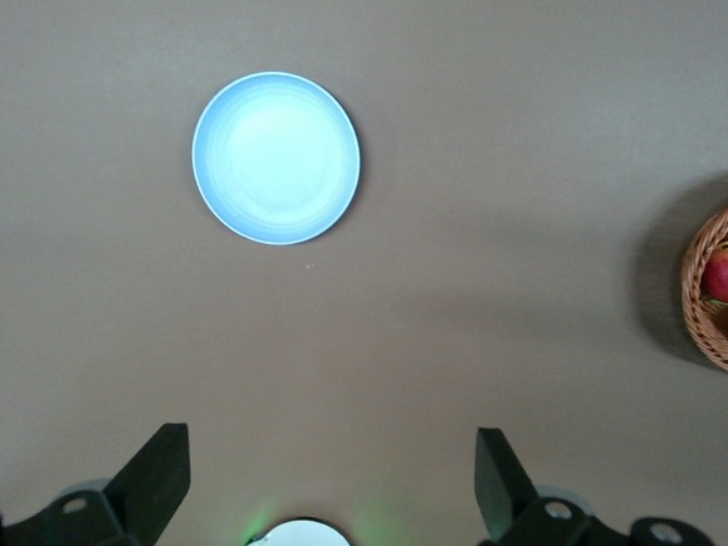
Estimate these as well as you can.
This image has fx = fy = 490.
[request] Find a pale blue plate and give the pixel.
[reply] (275, 156)
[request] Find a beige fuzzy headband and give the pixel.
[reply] No beige fuzzy headband in view
